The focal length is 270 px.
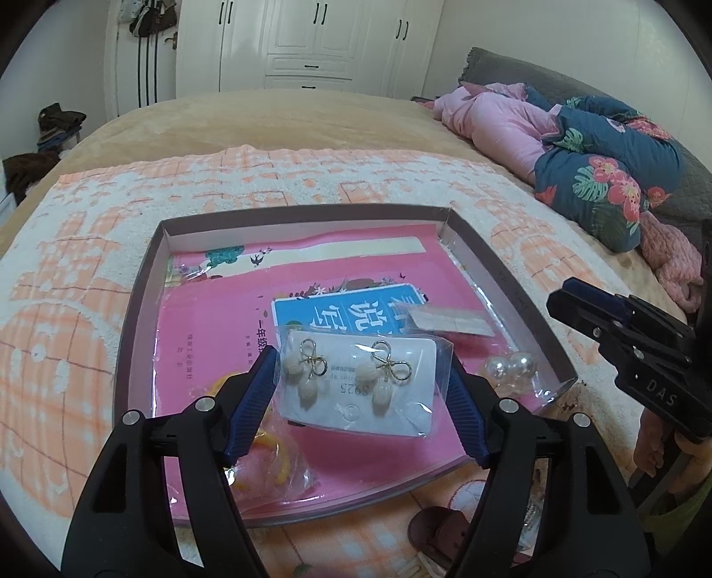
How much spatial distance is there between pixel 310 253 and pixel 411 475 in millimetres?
196

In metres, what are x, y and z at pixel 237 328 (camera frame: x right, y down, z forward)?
(-0.083, 0.032, 0.178)

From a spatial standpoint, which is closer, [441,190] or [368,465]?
[368,465]

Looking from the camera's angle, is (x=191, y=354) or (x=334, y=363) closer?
(x=334, y=363)

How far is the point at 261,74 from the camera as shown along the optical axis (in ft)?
5.580

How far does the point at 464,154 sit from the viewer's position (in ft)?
2.179

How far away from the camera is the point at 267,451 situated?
11.5 cm

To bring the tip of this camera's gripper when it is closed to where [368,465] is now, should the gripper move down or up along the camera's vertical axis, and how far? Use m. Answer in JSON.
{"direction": "down", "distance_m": 0.069}

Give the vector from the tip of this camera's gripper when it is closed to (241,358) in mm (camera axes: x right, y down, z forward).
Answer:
(-74, 14, 33)

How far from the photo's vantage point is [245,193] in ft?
0.988

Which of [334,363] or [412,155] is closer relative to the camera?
[334,363]

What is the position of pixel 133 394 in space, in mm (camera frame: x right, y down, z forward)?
(-127, 63, 108)

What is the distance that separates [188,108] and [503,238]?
3.551ft

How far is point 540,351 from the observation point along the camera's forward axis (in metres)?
0.189

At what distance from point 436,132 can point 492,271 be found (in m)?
0.804

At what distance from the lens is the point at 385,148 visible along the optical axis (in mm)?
530

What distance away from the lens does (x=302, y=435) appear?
138 millimetres

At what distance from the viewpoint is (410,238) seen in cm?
28.7

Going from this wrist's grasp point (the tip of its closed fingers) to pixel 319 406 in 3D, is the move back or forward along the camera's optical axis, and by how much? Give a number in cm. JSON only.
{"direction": "back", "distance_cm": 3.2}

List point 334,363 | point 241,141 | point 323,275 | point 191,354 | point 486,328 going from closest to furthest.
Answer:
point 334,363 → point 191,354 → point 486,328 → point 323,275 → point 241,141

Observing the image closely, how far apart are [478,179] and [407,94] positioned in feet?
7.972

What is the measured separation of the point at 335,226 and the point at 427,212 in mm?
102

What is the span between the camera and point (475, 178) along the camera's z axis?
1.661 feet

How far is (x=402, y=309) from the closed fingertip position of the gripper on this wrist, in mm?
95

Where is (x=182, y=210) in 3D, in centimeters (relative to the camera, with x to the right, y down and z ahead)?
(-19.6, -8.3, 26.0)

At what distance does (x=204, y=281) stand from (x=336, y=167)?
262 mm

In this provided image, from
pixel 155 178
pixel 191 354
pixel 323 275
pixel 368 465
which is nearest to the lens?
pixel 368 465
